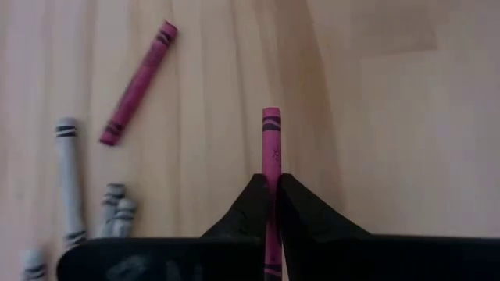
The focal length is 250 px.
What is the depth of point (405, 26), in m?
0.143
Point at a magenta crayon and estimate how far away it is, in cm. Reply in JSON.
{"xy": [134, 93], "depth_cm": 14.5}
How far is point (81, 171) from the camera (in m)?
0.143
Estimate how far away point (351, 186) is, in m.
0.133
